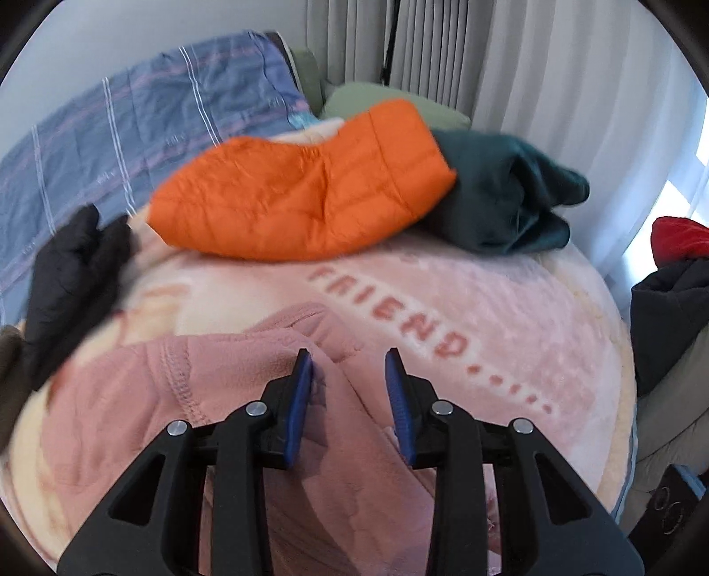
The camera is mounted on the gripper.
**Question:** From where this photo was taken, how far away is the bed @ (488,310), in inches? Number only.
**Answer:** 9.9

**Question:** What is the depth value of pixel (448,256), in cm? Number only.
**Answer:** 31.5

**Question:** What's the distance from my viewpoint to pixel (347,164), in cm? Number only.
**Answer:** 36.2

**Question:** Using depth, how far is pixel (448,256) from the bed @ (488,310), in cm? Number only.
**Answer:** 9.1

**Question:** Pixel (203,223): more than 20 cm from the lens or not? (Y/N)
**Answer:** Y

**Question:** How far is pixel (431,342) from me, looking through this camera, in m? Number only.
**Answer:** 0.233

